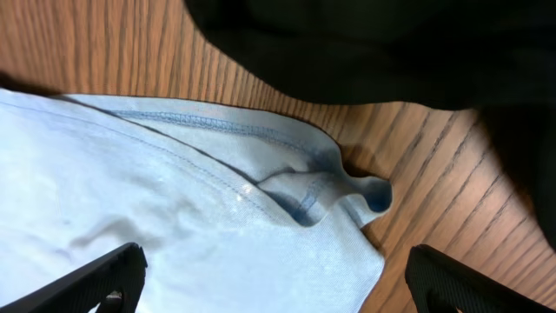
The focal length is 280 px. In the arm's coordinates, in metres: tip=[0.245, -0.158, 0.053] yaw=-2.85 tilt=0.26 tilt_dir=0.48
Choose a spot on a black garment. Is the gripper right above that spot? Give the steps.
Black garment: at (448, 55)
Spot straight below the gripper: (304, 174)
Gap right in the image ≈ 0.052 m
Gap up in the image ≈ 0.059 m
Image right, in the arm's axes = (cos(yaw), sin(yaw)) = (cos(-2.85), sin(-2.85)) = (-0.958, -0.287)
Image up, in the arm's axes = (-sin(yaw), cos(yaw)) = (0.287, -0.958)
Move = gap right * image right + gap up * image up = 0.052 * (-0.958, -0.287) + 0.059 * (0.287, -0.958) = (-0.033, -0.071) m
Target = tip + move = (0.245, -0.158) + (-0.033, -0.071) = (0.212, -0.229) m
Length of the move = sqrt((-0.033)^2 + (-0.071)^2) = 0.078 m
Lined up (within 0.02 m)? 0.078 >= 0.02, so no
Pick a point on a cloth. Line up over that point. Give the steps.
Cloth: at (211, 182)
Spot straight below the gripper: (304, 174)
Gap right in the image ≈ -0.055 m
Gap up in the image ≈ -0.016 m
Image right, in the arm's axes = (cos(yaw), sin(yaw)) = (cos(-2.85), sin(-2.85)) = (-0.958, -0.287)
Image up, in the arm's axes = (-sin(yaw), cos(yaw)) = (0.287, -0.958)
Move = gap right * image right + gap up * image up = -0.055 * (-0.958, -0.287) + (-0.016) * (0.287, -0.958) = (0.048, 0.031) m
Target = tip + move = (0.245, -0.158) + (0.048, 0.031) = (0.293, -0.127) m
Length of the move = sqrt(0.048^2 + 0.031^2) = 0.057 m
Lined up to begin with (within 0.02 m)? 0.057 >= 0.02, so no
